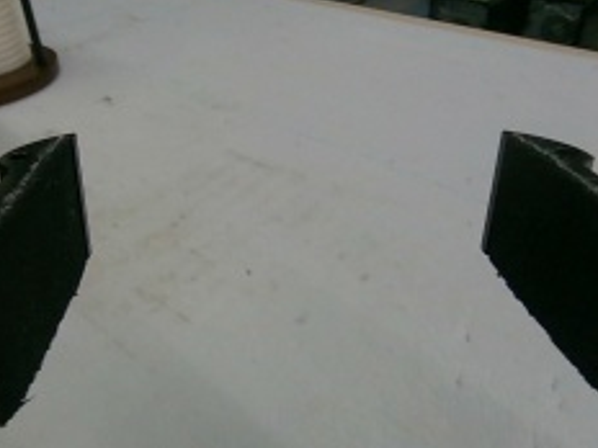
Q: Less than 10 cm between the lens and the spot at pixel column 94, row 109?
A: No
